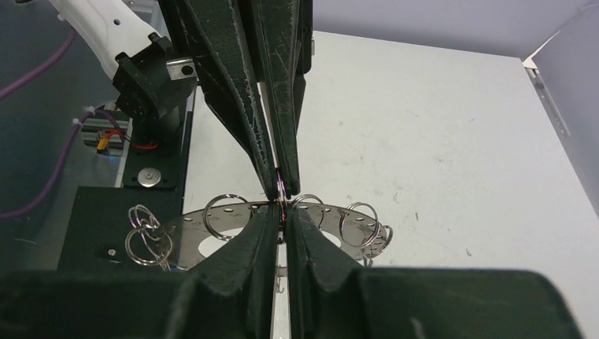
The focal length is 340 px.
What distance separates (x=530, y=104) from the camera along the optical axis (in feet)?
2.402

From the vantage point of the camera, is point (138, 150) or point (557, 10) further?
point (557, 10)

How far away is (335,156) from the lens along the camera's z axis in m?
0.552

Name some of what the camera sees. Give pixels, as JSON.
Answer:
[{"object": "keyring", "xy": [377, 230]}]

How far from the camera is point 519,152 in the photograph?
654 mm

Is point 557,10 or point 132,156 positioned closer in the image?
point 132,156

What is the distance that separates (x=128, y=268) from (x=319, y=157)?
0.308 meters

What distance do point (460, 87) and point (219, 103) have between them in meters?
0.671

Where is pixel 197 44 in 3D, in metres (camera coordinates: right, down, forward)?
(-0.041, -0.051, 0.137)

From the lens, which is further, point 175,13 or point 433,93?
point 433,93

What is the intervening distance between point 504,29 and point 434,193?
0.448 m

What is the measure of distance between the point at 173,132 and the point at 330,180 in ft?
0.795

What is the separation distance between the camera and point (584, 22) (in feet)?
2.312

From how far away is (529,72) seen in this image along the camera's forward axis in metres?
0.797

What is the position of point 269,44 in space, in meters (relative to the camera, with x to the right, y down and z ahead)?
(-0.011, -0.047, 0.129)

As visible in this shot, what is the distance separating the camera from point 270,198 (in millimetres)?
140

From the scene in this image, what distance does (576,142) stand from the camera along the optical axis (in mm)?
710

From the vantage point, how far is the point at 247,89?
129mm
